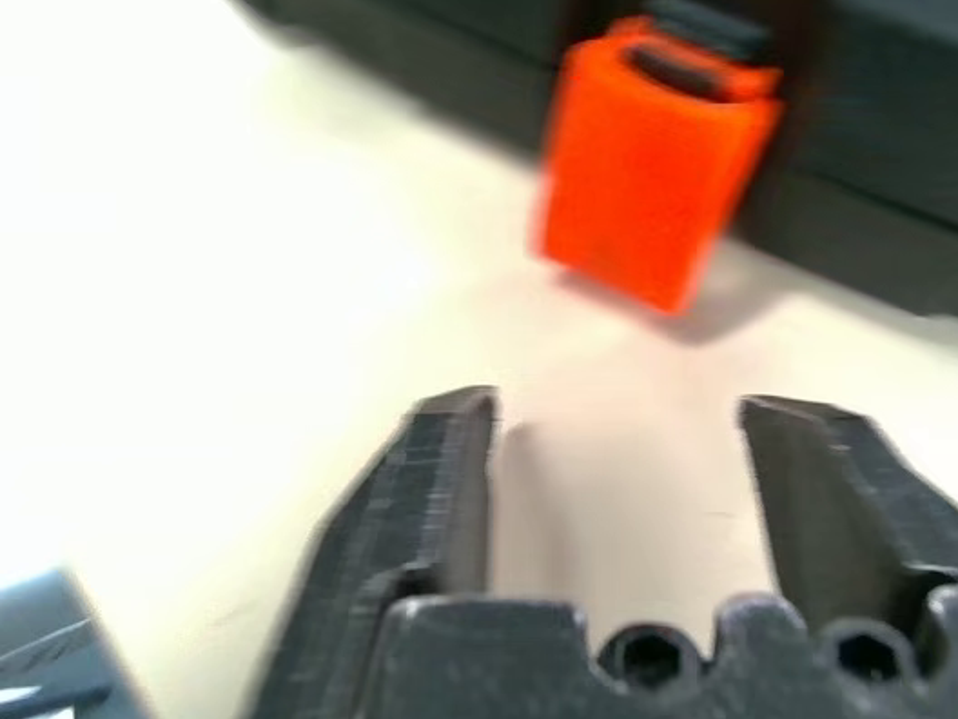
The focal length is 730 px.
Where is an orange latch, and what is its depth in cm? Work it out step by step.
Location: (655, 160)
Opposite edges: (582, 277), (692, 46)
Span in the image = sqrt((692 - 582)**2 + (277 - 46)**2) = 256 px
Actual span ~ 4.0 cm
Distance from the camera = focal length * actual span / span in the image = 730 * 4.0 / 256 = 11.4 cm
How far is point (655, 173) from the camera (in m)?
0.111
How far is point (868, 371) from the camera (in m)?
0.136
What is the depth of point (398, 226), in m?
0.143
